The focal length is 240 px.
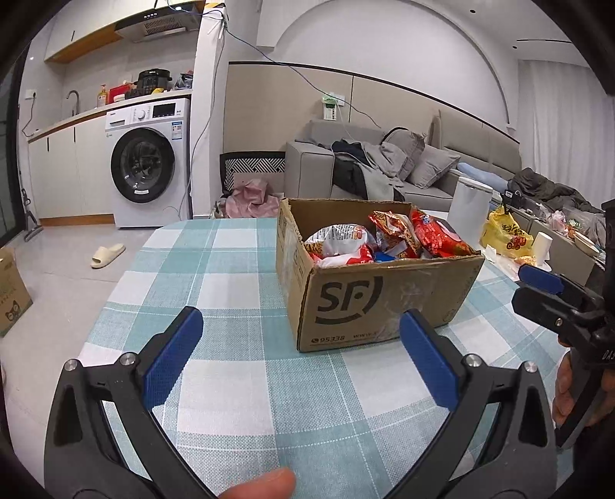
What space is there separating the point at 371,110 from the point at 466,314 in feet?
7.436

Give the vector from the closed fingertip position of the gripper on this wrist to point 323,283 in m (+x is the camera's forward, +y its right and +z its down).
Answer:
(0.072, 0.020, 0.002)

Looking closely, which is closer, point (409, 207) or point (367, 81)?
point (409, 207)

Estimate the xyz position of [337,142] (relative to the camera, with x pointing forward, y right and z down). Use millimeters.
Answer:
(1872, 308, -828)

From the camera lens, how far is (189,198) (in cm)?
168.3

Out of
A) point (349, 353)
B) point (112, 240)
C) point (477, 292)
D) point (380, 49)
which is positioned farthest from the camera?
point (380, 49)

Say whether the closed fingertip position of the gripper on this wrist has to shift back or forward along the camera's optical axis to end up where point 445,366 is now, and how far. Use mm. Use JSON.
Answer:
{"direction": "back", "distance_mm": 67}

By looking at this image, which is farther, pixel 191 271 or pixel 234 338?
pixel 191 271

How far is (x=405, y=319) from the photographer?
0.101 meters

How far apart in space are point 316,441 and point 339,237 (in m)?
0.231

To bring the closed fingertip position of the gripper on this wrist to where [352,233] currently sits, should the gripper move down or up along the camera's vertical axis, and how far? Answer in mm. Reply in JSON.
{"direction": "up", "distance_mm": 42}

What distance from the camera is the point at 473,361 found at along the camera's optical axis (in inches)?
2.37

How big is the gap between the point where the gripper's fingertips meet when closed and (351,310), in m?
0.115

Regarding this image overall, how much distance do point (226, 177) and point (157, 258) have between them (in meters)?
1.919

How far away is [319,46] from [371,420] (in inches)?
101.34

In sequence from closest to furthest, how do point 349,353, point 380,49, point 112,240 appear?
point 349,353
point 112,240
point 380,49

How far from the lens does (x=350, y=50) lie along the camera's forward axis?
1760 millimetres

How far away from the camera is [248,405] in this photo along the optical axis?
185 mm

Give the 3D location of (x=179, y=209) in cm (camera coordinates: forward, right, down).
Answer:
(165.7, -94.4, -23.9)

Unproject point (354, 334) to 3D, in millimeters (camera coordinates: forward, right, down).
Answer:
(249, 62, 108)

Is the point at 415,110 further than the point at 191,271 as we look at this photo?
Yes

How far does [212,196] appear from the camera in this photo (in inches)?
70.22

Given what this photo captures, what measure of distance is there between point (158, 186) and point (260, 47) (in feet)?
5.136

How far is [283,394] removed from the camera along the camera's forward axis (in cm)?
20.4

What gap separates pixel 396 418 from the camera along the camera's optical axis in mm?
174

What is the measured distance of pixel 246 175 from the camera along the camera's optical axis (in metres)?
2.179

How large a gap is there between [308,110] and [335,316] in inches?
84.95
